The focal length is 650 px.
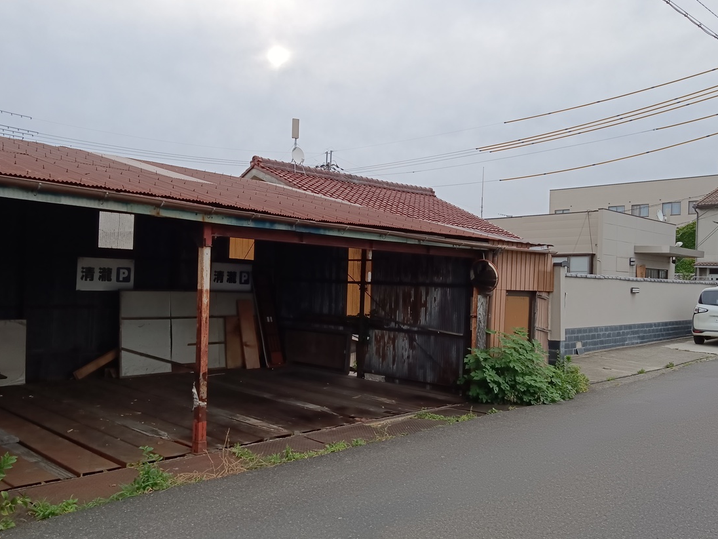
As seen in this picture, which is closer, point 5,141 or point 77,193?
point 77,193

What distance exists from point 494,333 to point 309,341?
4.39 m

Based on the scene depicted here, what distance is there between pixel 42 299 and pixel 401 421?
629cm

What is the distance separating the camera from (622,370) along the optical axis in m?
13.7

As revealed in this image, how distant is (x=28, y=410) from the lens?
8460 mm

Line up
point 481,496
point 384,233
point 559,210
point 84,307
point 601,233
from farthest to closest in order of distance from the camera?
1. point 559,210
2. point 601,233
3. point 84,307
4. point 384,233
5. point 481,496

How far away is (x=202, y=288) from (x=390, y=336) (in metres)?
5.62

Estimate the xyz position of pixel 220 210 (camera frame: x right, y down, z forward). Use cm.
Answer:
(-143, -60, 667)

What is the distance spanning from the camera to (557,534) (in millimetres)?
4643

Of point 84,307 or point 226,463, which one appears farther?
point 84,307

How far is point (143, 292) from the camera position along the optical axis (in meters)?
11.6

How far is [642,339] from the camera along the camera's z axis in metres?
18.4

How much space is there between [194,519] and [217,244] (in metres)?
8.53

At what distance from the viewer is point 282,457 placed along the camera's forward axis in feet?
21.8

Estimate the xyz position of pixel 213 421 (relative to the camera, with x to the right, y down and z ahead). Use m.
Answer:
(-1.88, 1.97, 8.30)

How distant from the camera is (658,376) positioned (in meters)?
13.1

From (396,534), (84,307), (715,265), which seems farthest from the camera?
(715,265)

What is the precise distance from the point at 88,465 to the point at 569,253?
79.1 feet

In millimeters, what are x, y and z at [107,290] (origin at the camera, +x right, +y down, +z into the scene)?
(-4457, 367, 11345)

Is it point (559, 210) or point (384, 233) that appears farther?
point (559, 210)

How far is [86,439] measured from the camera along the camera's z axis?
7.19m

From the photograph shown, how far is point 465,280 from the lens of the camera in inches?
425

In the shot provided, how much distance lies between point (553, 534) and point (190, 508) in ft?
9.12
